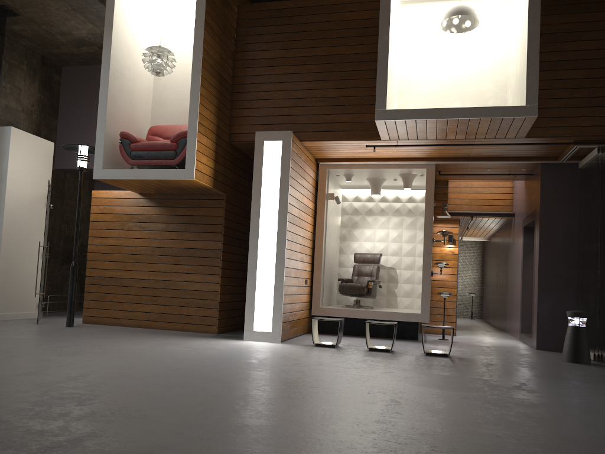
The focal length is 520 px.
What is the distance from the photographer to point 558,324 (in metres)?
8.36

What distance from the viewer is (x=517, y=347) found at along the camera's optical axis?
865 centimetres

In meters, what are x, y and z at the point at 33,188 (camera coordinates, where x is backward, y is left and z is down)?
(-9.19, 4.72, -1.14)

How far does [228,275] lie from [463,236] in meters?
9.38

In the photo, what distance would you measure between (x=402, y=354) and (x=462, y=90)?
14.4 ft

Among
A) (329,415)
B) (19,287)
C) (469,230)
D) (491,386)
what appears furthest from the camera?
(469,230)

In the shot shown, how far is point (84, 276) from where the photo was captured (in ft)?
38.6

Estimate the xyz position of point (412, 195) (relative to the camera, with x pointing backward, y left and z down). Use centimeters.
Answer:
(-1055, -221, -115)

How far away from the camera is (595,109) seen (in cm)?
715

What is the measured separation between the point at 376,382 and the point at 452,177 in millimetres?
6329

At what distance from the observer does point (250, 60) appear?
8423 mm

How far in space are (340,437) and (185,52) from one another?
7574 millimetres

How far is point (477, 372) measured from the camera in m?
5.71

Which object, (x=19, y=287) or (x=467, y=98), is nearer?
(x=467, y=98)

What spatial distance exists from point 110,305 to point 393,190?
5.82 metres

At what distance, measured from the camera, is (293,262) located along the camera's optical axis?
26.2ft

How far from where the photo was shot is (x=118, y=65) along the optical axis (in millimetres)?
7896

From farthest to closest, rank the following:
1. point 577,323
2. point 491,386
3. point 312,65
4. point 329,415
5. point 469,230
point 469,230 → point 312,65 → point 577,323 → point 491,386 → point 329,415

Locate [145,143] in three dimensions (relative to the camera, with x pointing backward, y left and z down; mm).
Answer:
(-7622, 2293, -1590)

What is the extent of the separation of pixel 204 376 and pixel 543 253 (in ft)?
20.5

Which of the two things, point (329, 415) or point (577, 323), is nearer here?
point (329, 415)

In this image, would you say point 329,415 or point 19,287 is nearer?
point 329,415

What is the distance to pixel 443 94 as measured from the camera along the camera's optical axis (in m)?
8.43
